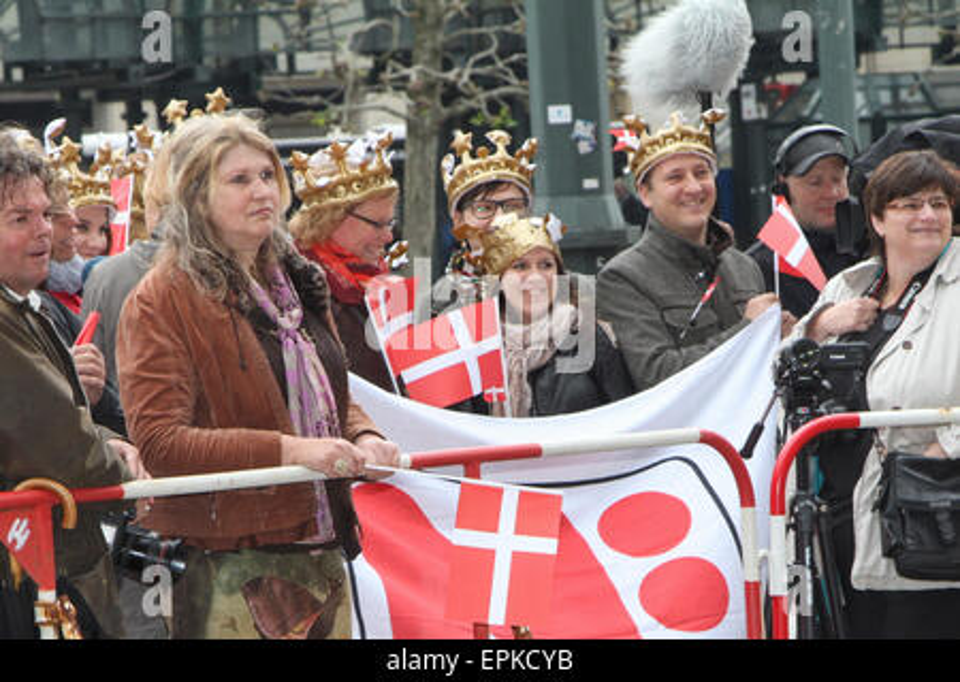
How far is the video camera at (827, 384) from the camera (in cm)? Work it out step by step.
Edge pixels: (774, 382), (864, 382)
Physical span ≈ 28.5 cm
Span in the image = 864 − 774 = 90 px
Focal length ≈ 3240 px
Distance from the camera = focal length × physical span / span in the image = 3240 × 28.5 / 90 = 1026.0 cm
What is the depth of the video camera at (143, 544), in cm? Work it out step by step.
Edge pixels: (110, 525), (184, 563)
Physical span ≈ 22.8 cm
Span in the image = √((184 − 110)² + (563 − 525)²) = 83 px
Distance from the camera = focal length × physical span / span in the image = 3240 × 22.8 / 83 = 890.0 cm
